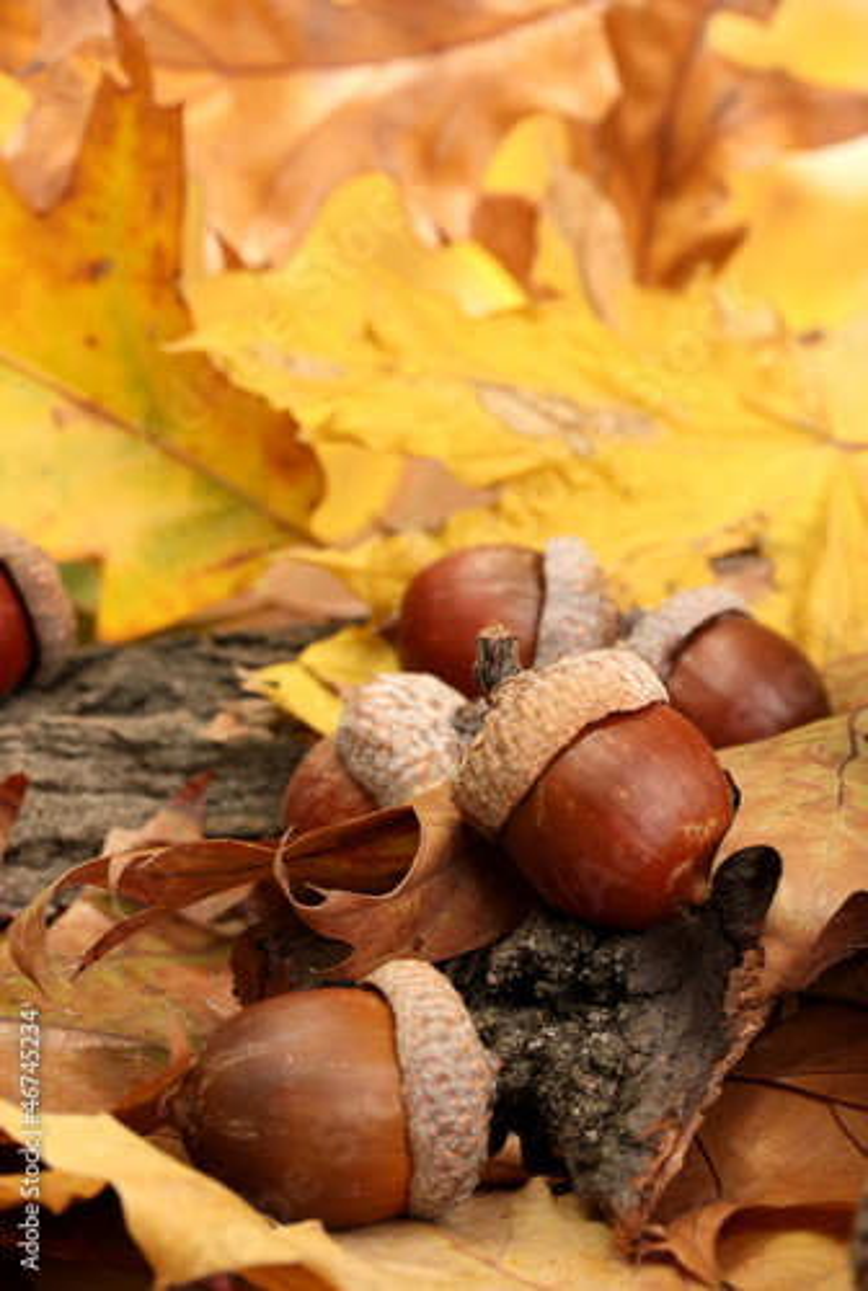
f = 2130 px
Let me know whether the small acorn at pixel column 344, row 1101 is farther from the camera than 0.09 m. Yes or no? yes
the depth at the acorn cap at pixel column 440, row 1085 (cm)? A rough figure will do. Close to 18 cm.
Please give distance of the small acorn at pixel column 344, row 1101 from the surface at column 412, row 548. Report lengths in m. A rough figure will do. They're about 0.10 m apart.
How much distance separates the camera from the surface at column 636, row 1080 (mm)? Around 181 mm.
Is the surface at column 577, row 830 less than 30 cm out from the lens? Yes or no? yes
